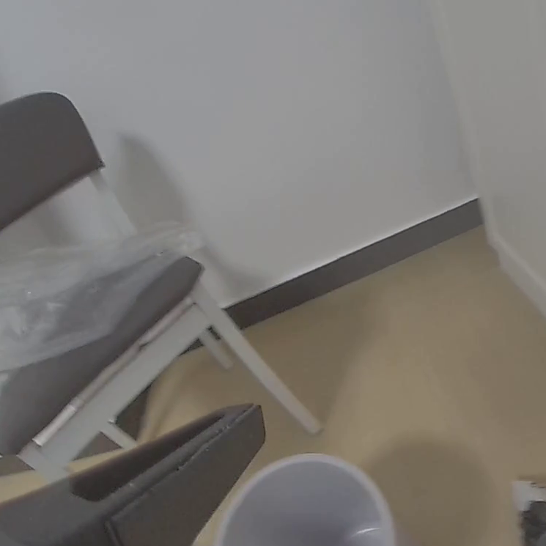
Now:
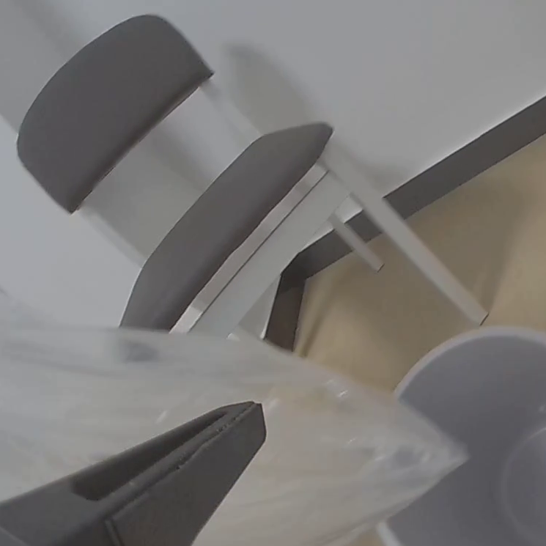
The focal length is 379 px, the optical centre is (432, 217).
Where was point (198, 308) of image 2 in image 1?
[74, 405]
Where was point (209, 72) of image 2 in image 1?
[100, 164]
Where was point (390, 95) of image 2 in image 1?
[261, 212]
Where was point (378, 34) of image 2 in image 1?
[260, 158]
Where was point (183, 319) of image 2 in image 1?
[60, 414]
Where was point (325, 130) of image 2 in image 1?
[197, 270]
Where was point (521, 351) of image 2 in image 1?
[334, 472]
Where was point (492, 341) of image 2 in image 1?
[312, 463]
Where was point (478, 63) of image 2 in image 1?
[343, 197]
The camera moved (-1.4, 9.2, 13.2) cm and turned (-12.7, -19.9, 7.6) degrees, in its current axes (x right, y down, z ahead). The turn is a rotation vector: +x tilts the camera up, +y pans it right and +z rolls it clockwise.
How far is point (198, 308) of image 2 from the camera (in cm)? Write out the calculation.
Match in image 1: (74, 405)
Lens distortion: too large to triangulate
Depth ≈ 38.2 cm
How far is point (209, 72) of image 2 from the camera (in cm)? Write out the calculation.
Match in image 1: (100, 164)
Lens distortion: too large to triangulate
Depth ≈ 64.1 cm
